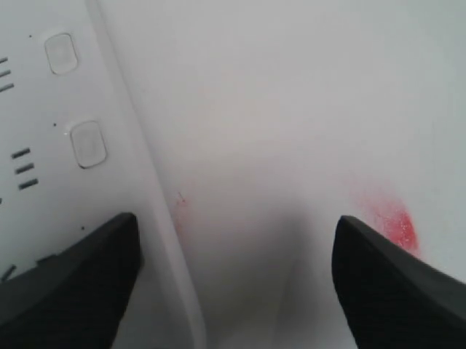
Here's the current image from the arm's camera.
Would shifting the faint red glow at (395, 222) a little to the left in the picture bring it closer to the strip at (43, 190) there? Yes
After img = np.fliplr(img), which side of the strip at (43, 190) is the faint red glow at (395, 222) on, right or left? Left
